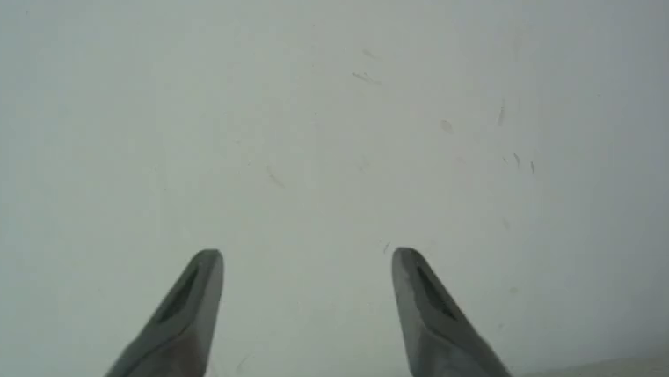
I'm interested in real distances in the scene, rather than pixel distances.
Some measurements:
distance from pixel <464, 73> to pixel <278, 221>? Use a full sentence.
The distance of pixel <464, 73> from pixel <278, 221> is about 0.26 m.
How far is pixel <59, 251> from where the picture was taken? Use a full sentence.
From where the picture was taken, pixel <59, 251> is about 0.48 m away.
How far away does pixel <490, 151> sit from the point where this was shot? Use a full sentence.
The range from the camera to pixel <490, 151> is 0.49 m.
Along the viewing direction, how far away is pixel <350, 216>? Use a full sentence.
As far as I can tell, pixel <350, 216> is 0.50 m from the camera.
